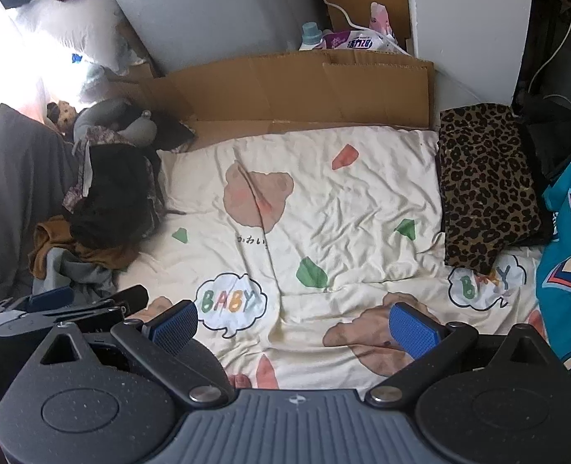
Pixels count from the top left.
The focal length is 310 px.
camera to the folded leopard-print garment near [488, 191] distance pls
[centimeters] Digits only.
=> 44.2
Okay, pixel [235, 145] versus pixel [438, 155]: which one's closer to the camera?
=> pixel [438, 155]
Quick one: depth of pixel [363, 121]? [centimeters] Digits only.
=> 66.6
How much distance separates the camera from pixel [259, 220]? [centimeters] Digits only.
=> 63.2
